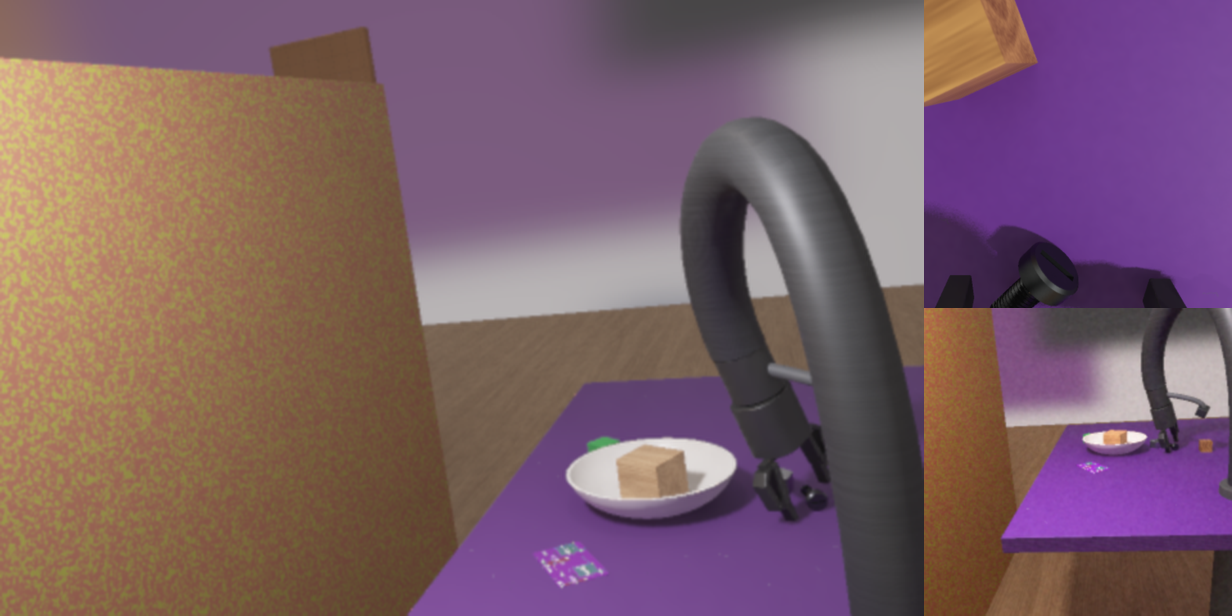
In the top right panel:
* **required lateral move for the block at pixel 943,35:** Left
